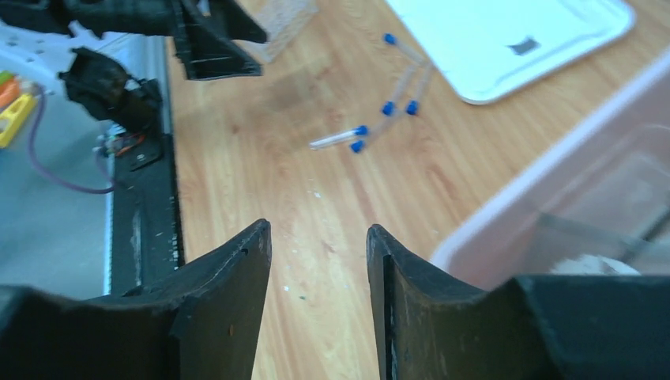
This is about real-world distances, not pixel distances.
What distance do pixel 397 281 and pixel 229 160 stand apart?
1.583 ft

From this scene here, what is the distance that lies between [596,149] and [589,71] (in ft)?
0.657

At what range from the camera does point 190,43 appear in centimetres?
36.5

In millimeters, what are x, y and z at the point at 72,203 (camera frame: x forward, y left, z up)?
(607, 469, -27)

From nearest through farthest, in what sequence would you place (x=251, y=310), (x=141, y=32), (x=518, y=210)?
(x=251, y=310) < (x=518, y=210) < (x=141, y=32)

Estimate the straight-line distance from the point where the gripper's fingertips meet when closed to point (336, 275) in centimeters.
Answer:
26.8

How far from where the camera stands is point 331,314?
1.271 feet

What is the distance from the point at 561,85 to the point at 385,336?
0.440 meters

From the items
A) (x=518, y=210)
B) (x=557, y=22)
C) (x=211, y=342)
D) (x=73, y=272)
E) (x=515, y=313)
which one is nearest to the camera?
(x=515, y=313)

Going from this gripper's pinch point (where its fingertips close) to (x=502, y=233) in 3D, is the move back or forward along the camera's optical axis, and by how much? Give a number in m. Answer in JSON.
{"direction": "forward", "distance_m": 0.121}

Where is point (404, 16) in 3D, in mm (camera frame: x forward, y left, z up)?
(525, -113, 267)

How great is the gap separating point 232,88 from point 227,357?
22.47 inches

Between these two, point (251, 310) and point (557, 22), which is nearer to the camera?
point (251, 310)

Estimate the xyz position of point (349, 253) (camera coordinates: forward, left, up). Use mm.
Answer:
(409, -22, -79)

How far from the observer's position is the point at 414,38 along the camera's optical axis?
0.509 meters

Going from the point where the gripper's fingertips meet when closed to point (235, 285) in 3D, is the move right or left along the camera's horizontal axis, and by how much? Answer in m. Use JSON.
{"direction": "left", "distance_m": 0.021}

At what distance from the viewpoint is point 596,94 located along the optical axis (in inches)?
15.35

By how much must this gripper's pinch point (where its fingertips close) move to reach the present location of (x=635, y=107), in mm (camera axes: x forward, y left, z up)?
(102, -234, 78)

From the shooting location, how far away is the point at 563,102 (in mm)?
399

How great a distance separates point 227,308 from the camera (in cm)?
8.8

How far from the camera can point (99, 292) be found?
0.504m

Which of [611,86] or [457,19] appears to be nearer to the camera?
[611,86]

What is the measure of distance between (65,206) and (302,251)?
1.588ft

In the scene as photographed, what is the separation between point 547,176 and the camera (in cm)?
24.5

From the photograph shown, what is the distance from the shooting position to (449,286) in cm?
7.8

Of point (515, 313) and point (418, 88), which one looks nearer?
point (515, 313)

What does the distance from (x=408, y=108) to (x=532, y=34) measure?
0.620ft
